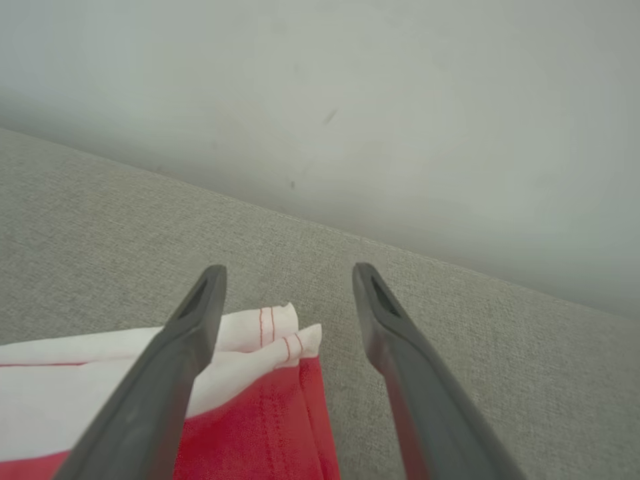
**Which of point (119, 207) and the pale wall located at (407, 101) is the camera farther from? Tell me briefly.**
The more distant is the pale wall located at (407, 101).

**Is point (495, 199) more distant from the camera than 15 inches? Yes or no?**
no

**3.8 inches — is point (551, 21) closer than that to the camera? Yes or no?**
no

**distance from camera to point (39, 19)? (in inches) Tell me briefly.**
Its depth is about 11.6 inches.

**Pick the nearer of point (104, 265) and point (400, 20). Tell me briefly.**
Point (104, 265) is nearer.

